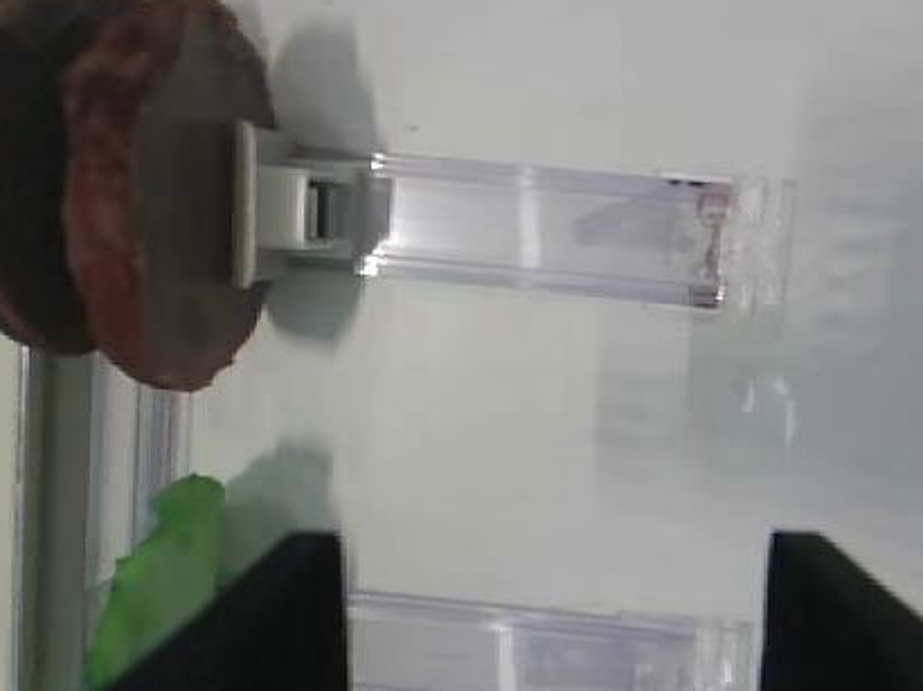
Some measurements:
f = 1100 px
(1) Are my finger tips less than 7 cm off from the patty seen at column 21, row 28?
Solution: no
